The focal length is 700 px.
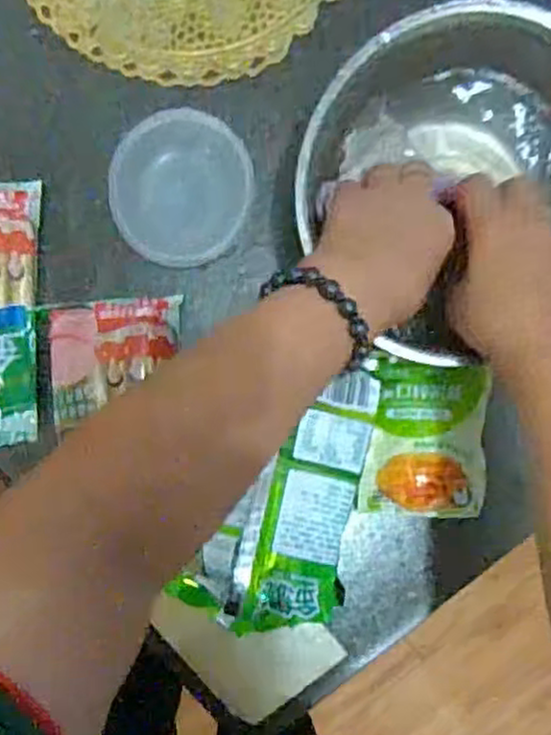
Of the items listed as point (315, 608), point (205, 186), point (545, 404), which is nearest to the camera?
point (545, 404)

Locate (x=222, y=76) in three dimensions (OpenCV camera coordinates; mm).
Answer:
(-42, -194, 556)

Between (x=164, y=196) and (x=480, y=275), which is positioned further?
(x=164, y=196)

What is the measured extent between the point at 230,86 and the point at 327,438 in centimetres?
25.8

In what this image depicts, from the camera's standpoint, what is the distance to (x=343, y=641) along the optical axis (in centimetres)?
52.4

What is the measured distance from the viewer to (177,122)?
0.513m

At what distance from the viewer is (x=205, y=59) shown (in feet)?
1.830

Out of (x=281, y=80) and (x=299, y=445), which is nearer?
(x=299, y=445)

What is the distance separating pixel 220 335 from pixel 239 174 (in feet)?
0.650

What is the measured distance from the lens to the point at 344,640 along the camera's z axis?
1.722 ft

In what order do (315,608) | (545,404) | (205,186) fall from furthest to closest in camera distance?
(205,186) > (315,608) > (545,404)

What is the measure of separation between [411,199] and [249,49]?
0.545ft

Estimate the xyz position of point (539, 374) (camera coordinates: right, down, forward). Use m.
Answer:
(0.143, 0.010, 0.413)

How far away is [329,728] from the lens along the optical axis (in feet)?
4.014

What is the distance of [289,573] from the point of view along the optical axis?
1.539 feet

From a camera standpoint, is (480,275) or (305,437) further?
(305,437)

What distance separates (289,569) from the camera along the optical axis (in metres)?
0.469

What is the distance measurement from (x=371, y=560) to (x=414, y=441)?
0.308 ft

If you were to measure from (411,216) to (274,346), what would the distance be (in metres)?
0.173

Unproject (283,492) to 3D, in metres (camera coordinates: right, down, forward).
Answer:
(0.005, 0.089, 0.480)

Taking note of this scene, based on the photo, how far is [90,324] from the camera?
504mm

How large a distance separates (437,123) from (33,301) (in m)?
0.300

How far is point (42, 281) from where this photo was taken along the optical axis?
0.528 metres
